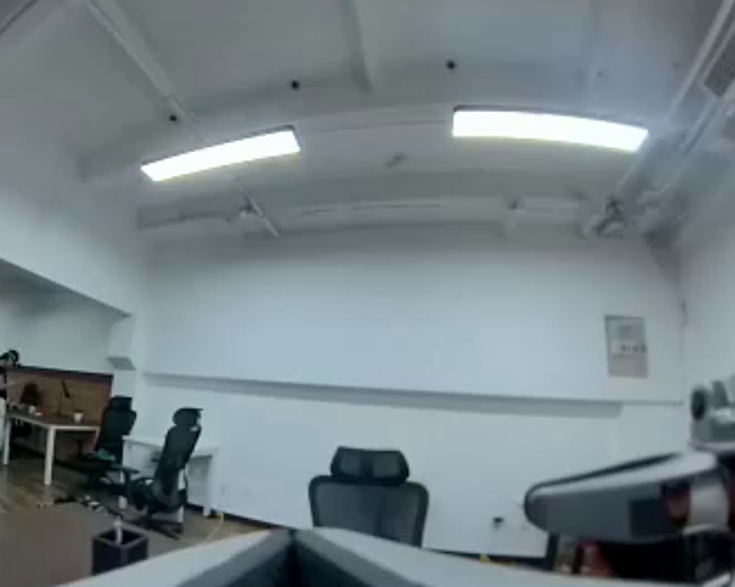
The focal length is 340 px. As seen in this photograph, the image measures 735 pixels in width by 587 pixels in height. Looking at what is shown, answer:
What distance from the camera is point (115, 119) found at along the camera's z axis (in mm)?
2302

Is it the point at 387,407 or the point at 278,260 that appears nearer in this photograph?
the point at 387,407

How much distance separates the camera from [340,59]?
2168mm

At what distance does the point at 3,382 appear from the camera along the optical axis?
8.268ft

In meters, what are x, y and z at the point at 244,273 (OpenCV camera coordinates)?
(-1.284, -0.244, 3.470)

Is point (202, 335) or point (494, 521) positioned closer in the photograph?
point (494, 521)

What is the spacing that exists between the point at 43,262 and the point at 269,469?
9.537 ft

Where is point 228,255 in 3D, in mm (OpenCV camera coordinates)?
(-1498, -460, 3565)

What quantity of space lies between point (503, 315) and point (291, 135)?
7.429 feet

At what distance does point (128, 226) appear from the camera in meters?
3.29

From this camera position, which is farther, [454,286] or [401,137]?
[454,286]

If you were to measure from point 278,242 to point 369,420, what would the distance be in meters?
2.05

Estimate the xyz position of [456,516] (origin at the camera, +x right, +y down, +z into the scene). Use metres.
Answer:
(0.861, 1.868, 2.570)

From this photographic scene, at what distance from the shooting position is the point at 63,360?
3.45 meters

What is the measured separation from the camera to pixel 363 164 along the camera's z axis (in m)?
3.00

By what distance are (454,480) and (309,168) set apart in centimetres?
302.5

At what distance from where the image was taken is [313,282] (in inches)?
131.65

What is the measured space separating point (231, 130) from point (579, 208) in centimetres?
299.8

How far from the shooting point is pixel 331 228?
11.545ft

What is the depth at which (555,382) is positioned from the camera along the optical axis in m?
2.83

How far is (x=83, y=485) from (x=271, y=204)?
3.77 metres
